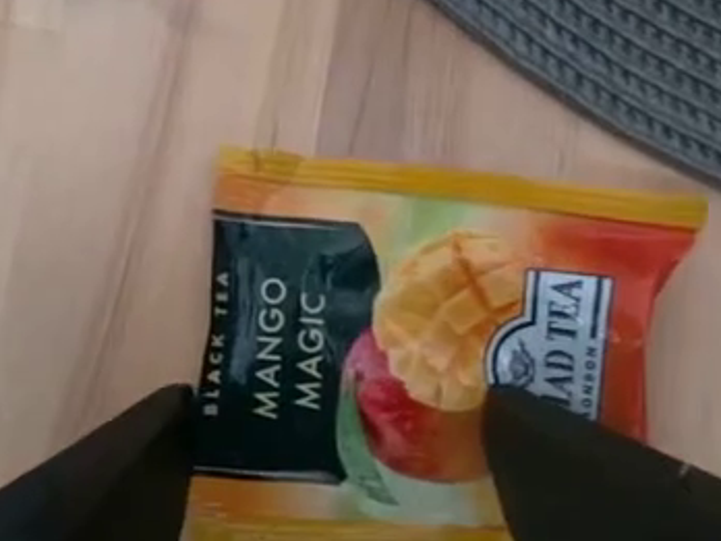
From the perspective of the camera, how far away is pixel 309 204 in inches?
3.54

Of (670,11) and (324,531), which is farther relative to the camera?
(670,11)

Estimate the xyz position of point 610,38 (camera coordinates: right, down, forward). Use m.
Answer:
(0.036, -0.034, 0.105)

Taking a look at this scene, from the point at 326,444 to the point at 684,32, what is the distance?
3.19 inches

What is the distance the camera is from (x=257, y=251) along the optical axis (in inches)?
3.47

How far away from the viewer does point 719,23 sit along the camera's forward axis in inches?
4.26

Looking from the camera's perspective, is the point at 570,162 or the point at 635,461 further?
the point at 570,162

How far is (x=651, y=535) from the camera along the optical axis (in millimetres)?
69

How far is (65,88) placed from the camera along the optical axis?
0.088 m

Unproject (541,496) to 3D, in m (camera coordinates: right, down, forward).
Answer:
(0.023, 0.029, 0.089)

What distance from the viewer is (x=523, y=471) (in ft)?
0.311

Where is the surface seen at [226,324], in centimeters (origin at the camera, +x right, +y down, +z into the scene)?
(-1.8, 0.7, 8.7)

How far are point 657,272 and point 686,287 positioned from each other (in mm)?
10

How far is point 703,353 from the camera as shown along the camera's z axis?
10.3 centimetres

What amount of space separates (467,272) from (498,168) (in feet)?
0.062

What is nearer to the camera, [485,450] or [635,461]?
[635,461]

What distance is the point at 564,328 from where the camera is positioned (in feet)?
0.305

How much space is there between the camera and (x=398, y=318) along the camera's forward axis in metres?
0.090

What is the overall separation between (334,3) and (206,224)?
37 millimetres

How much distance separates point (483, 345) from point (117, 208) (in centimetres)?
5.2

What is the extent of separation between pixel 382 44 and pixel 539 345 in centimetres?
4.7
